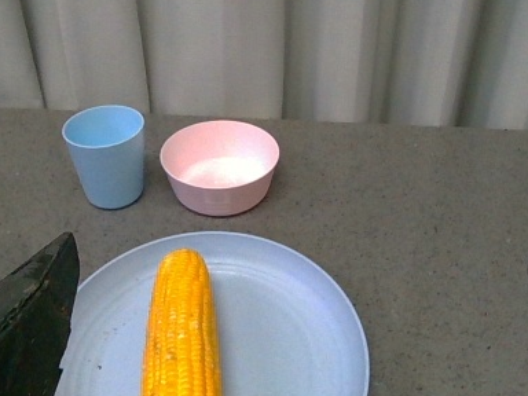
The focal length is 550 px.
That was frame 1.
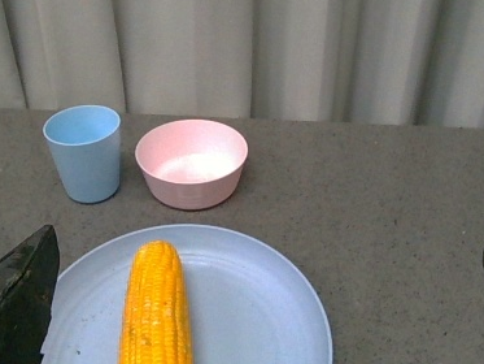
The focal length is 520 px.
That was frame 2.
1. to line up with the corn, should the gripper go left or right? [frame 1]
left
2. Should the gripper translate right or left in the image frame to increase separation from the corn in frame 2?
right
